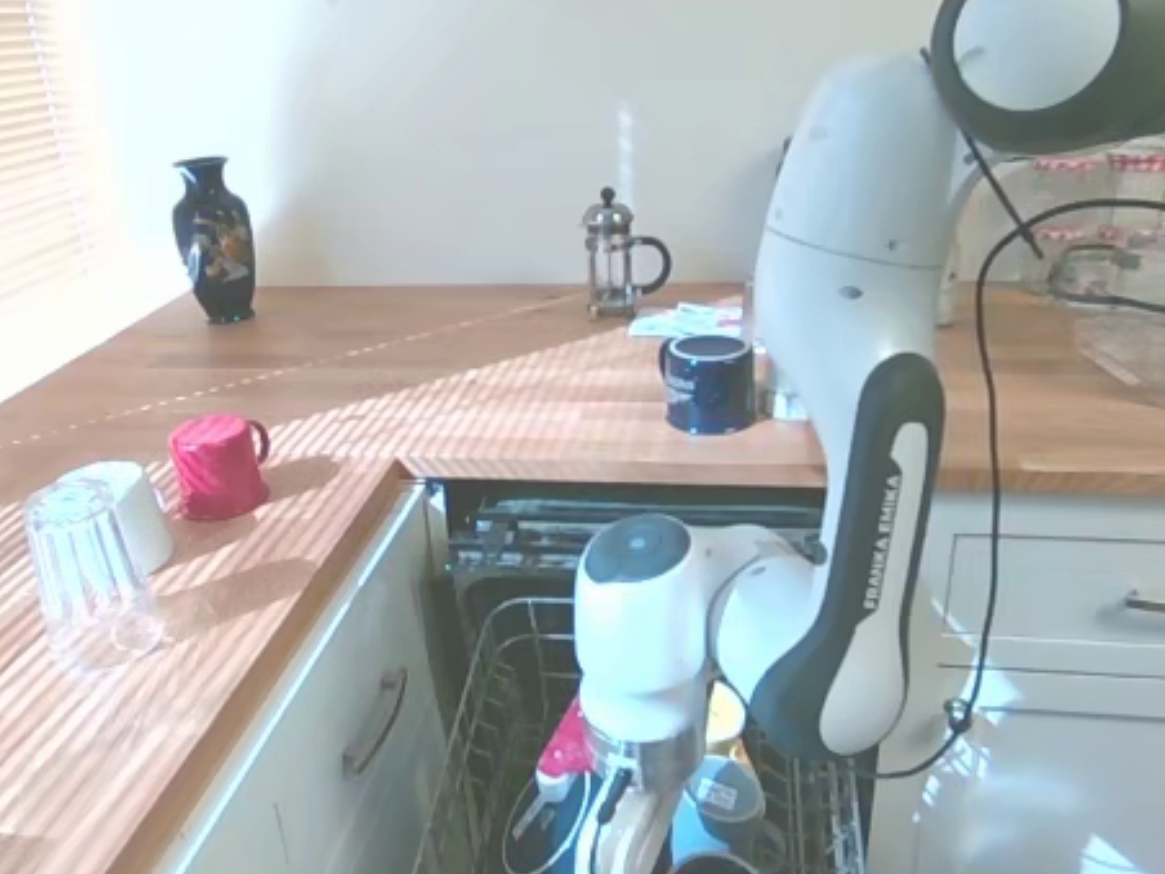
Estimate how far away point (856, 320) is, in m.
0.531
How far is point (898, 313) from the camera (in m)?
0.532
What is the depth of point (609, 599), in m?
0.640
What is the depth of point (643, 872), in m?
0.702
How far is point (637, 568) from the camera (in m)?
0.634
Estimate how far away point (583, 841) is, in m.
0.668
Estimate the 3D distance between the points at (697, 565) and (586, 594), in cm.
7.3
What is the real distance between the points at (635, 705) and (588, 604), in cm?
7.6
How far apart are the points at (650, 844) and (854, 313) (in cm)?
40.8
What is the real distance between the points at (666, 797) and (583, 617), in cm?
17.7
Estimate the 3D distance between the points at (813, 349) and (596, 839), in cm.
34.3
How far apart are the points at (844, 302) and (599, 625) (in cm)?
25.7
